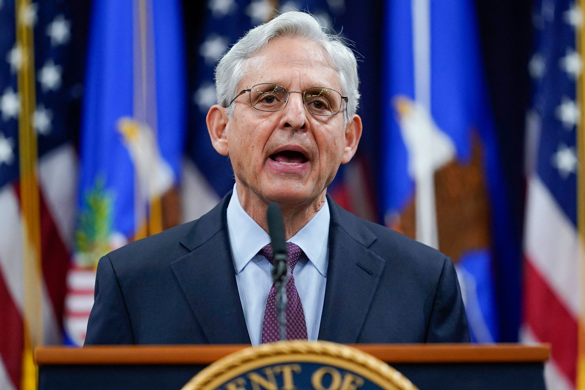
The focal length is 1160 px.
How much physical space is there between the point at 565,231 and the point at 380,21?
76.5 inches

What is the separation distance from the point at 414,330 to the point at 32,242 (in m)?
4.31

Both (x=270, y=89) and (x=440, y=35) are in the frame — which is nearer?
(x=270, y=89)

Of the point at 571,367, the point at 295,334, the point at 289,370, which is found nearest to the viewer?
the point at 289,370

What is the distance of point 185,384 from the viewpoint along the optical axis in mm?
1923

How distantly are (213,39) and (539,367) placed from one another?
615 centimetres

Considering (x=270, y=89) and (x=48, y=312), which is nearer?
(x=270, y=89)

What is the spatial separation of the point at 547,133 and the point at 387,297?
13.4 ft

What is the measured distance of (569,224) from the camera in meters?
7.20

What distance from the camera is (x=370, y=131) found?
7.79m

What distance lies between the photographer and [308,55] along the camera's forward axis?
12.0 ft

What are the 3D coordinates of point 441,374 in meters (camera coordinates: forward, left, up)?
(1.98, -0.25, -0.31)

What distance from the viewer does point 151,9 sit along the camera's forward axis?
302 inches

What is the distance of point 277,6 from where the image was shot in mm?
7871

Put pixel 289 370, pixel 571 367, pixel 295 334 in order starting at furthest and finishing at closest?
pixel 571 367
pixel 295 334
pixel 289 370

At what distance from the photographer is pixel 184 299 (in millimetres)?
3328

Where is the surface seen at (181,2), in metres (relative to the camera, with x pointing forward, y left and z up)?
(8.02, 0.77, 1.33)

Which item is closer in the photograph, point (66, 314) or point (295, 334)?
point (295, 334)

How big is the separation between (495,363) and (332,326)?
4.02 feet

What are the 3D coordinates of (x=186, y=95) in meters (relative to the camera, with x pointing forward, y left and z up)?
(7.94, 0.73, 0.68)

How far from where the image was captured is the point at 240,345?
2068 mm

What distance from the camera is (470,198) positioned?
24.8 feet

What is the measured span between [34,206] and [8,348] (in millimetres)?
896
